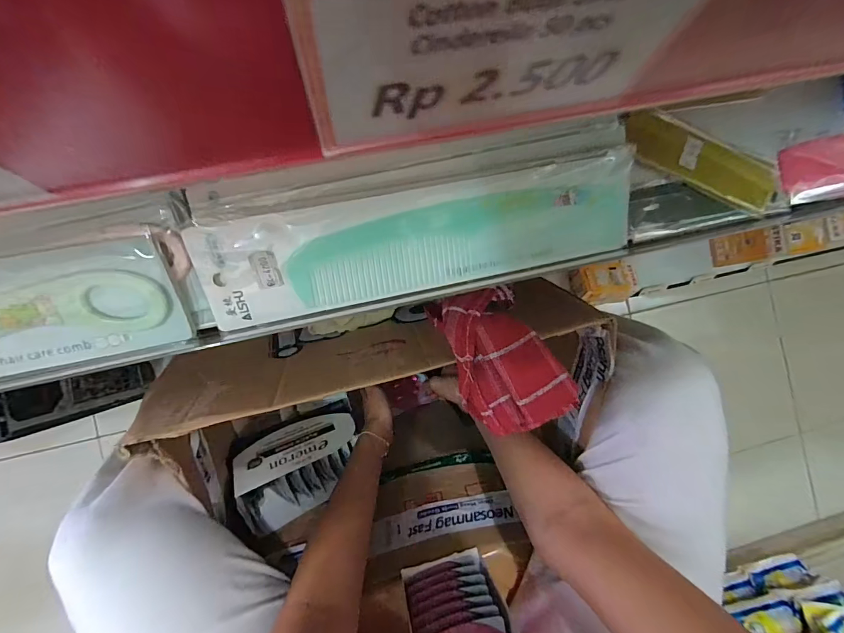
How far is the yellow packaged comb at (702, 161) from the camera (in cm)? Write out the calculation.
Edges: (625, 123), (778, 195)
True span ≈ 11.6 cm
Span in the image = √((778 − 625)² + (195 − 123)²) = 169 px
Focal length ≈ 390 px
Distance from the camera = focal length × true span / span in the image = 390 × 11.6 / 169 = 26.8 cm
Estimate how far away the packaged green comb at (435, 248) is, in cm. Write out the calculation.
Edges: (198, 279), (627, 198)
True span ≈ 25.9 cm
Span in the image = √((627 − 198)² + (279 − 198)²) = 437 px
Distance from the camera = focal length × true span / span in the image = 390 × 25.9 / 437 = 23.1 cm
